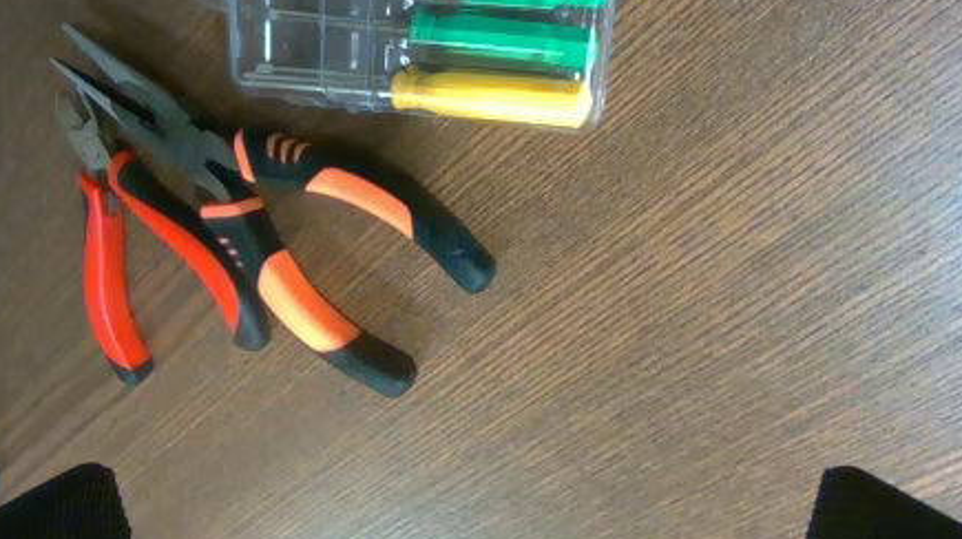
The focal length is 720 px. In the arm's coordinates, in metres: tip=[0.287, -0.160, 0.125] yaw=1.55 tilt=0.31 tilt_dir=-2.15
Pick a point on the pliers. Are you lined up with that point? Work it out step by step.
Pliers: at (242, 162)
Where the gripper would land: (582, 242)
Offset right in the image ≈ -0.106 m
Offset up in the image ≈ 0.022 m
Image right, in the arm's axes = (cos(yaw), sin(yaw)) = (cos(1.55), sin(1.55)) = (0.021, 1.000)
Image up, in the arm's axes = (-sin(yaw), cos(yaw)) = (-1.000, 0.021)
Move = offset right · image right + offset up · image up = -0.106 · (0.021, 1.000) + 0.022 · (-1.000, 0.021) = (-0.024, -0.106) m
Goal = tip + move = (0.287, -0.160) + (-0.024, -0.106) = (0.263, -0.266) m
Length of the move = √((-0.024)² + (-0.106)²) = 0.109 m
Lined up (within 0.02 m)? 0.109 ≥ 0.02, so no
